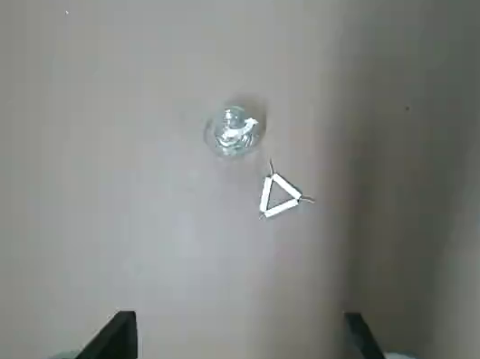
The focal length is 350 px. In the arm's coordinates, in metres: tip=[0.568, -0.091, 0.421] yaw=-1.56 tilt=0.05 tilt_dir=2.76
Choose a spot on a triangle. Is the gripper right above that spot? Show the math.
Triangle: pixel (268, 194)
Spot straight below the gripper: (264, 190)
Offset right in the picture: about 0.006 m
Offset up in the picture: about -0.007 m
Picture right, in the arm's axes = (cos(yaw), sin(yaw)) = (cos(-1.56), sin(-1.56)) = (0.011, -1.000)
Picture up, in the arm's axes = (-sin(yaw), cos(yaw)) = (1.000, 0.011)
Move = offset right * picture right + offset up * picture up = 0.006 * (0.011, -1.000) + (-0.007) * (1.000, 0.011) = (-0.007, -0.006) m
Target = tip + move = (0.568, -0.091) + (-0.007, -0.006) = (0.561, -0.097) m
Length of the move = sqrt((-0.007)^2 + (-0.006)^2) = 0.009 m
Lined up (within 0.02 m)? 0.009 < 0.02, so yes
